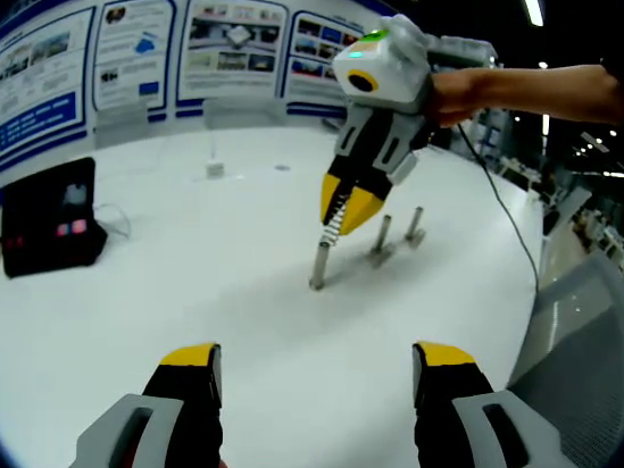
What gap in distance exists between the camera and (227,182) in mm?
465

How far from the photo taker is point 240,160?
1.939ft

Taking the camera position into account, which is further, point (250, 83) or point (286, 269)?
point (250, 83)

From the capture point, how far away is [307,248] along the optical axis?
321 mm

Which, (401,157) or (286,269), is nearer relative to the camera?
(401,157)

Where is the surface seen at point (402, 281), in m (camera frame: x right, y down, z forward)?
(0.116, 0.060, 0.289)

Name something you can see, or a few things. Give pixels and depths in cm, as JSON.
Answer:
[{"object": "metal pin", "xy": [318, 265], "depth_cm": 24.0}, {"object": "spring", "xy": [334, 224], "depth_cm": 22.9}]

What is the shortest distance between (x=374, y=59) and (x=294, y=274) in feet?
0.756

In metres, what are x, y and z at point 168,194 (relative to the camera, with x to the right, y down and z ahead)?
(-0.269, -0.074, 0.393)

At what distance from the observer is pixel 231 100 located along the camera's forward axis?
924 millimetres

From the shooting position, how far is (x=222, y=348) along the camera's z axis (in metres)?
0.182

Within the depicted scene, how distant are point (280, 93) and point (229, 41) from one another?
0.752 metres

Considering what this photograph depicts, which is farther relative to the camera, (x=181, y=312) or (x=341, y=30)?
(x=341, y=30)

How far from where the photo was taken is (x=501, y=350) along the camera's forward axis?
0.196 meters

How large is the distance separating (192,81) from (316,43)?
128.1 centimetres

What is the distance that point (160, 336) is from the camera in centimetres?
17.5

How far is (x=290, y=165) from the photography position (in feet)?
1.981

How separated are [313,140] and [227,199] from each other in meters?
0.626
